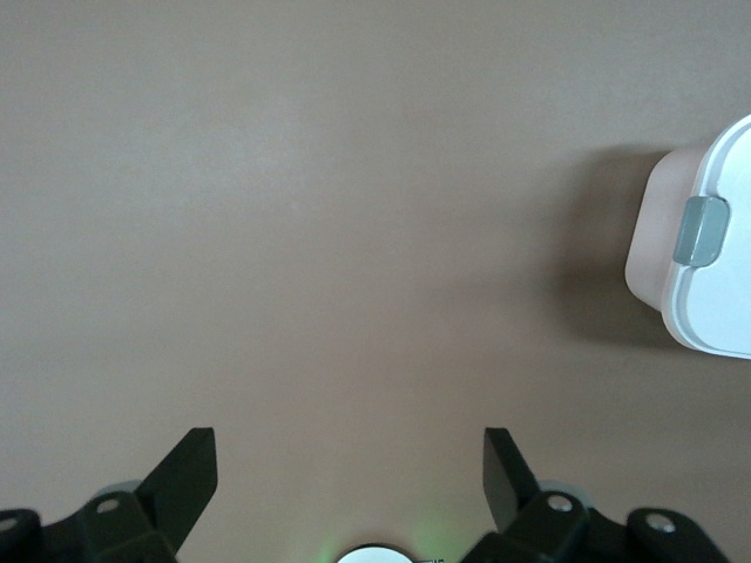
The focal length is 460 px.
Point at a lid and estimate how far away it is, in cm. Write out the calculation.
Position in the image: (708, 287)
Edges: (706, 153), (706, 351)
Apparent size = 351 - 153 = 198 px
True size ≈ 19.4 cm
Distance = focal length · true size / apparent size = 460 · 19.4 / 198 = 45.1 cm
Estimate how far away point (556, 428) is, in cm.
63.2
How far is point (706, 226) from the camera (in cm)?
42.1
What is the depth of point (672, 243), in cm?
46.7
